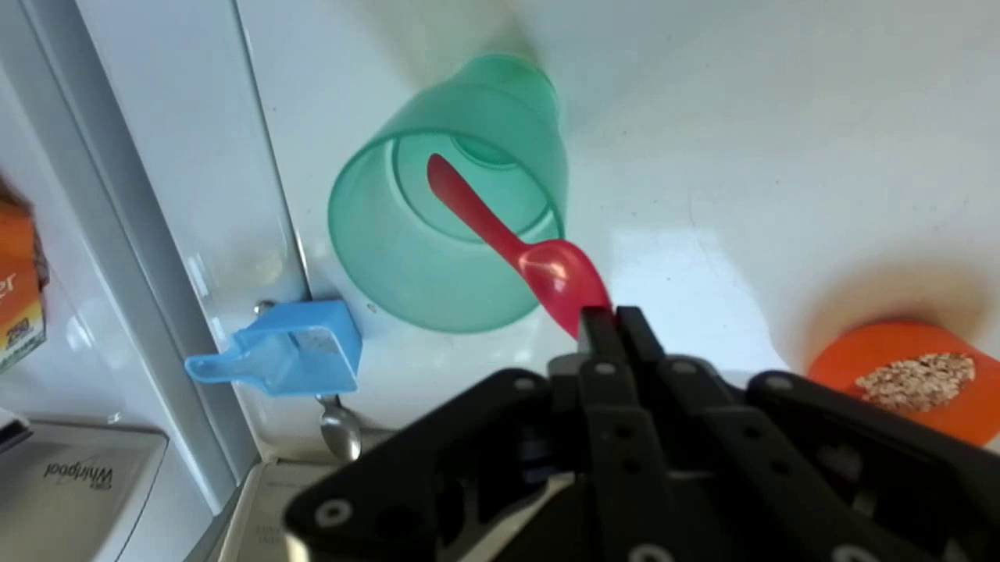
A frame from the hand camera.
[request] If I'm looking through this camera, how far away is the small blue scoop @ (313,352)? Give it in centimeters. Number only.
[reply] 45.1
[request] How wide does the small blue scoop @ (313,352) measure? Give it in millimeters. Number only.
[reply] 70
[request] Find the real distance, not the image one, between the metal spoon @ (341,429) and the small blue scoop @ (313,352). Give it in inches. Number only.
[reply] 3.3
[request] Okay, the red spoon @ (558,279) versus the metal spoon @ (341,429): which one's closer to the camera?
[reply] red spoon
